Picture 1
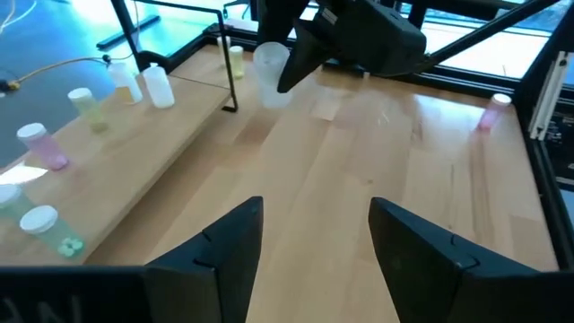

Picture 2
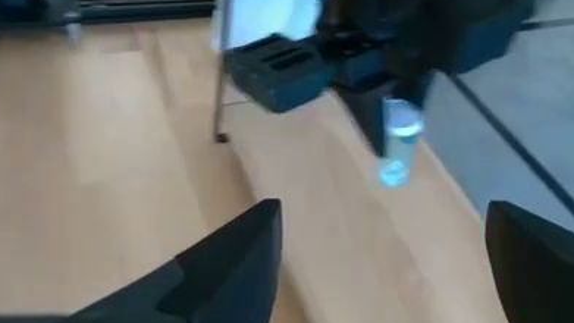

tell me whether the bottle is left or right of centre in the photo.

right

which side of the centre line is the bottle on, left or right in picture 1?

left

